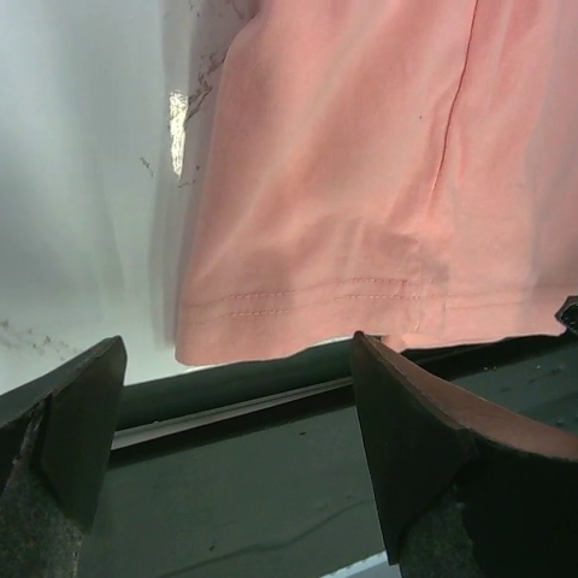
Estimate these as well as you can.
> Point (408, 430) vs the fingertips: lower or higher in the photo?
Lower.
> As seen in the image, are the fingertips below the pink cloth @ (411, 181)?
Yes.
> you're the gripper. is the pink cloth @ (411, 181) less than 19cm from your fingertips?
Yes.
